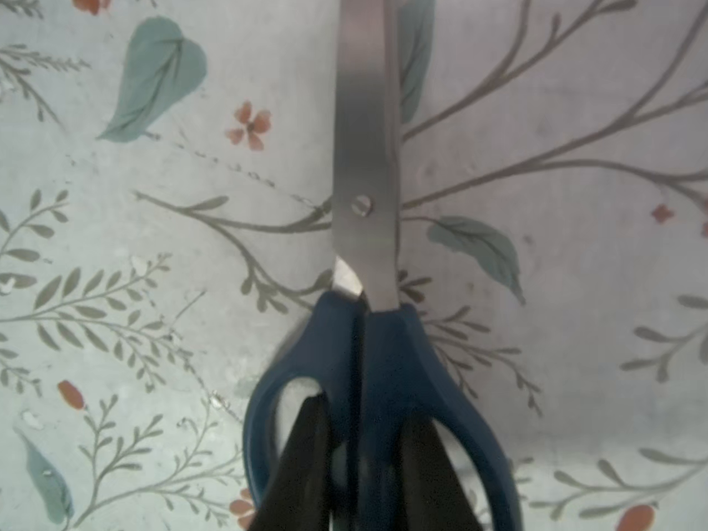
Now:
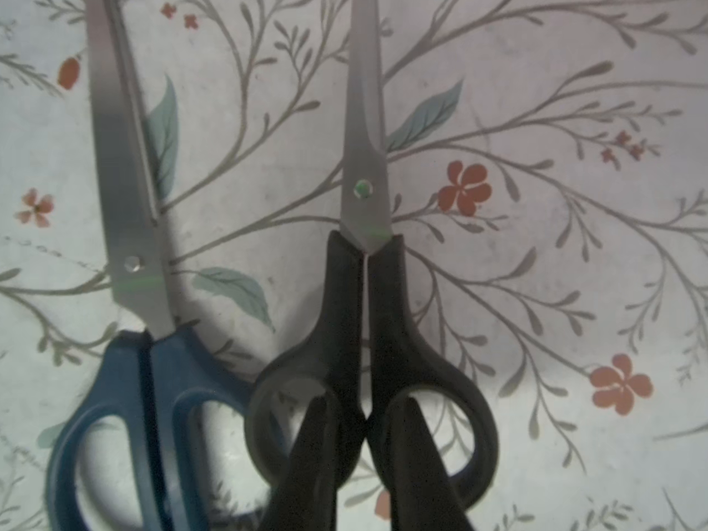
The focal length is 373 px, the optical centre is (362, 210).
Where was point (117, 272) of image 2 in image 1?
[341, 215]
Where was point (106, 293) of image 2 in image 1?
[323, 235]
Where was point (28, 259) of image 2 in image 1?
[236, 187]
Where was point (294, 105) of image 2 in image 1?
[598, 3]
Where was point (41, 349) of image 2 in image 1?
[245, 291]
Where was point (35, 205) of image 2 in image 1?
[249, 122]
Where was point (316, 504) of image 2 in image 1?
on the gripper
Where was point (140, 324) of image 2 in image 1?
[357, 284]
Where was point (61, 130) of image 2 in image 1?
[286, 29]
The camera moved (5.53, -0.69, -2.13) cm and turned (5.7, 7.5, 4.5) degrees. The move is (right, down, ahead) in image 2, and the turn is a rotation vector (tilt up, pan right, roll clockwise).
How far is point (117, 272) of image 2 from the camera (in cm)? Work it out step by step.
Same point in image 1: (341, 215)
Lens distortion: small
Without the rotation = (341, 215) rotated by (-5.7, -7.5, -4.5) degrees = (293, 256)
Shift in x = 293 - 117 = 176 px
Pixels from centre = 293 - 362 = -69 px
Depth = (focal length * move right - pixels from centre * move ahead) / shift = (373 * 5.53 - (-69) * (-2.13)) / 176 = (2062.69 - 146.97) / 176 = 1915.72 / 176 = 10.9 cm
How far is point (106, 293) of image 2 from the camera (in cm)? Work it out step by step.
Same point in image 1: (323, 235)
Lens distortion: small
Without the rotation = (323, 235) rotated by (-5.7, -7.5, -4.5) degrees = (276, 279)
Shift in x = 276 - 106 = 170 px
Pixels from centre = 276 - 362 = -86 px
Depth = (focal length * move right - pixels from centre * move ahead) / shift = (373 * 5.53 - (-86) * (-2.13)) / 170 = (2062.69 - 183.18) / 170 = 1879.51 / 170 = 11.1 cm
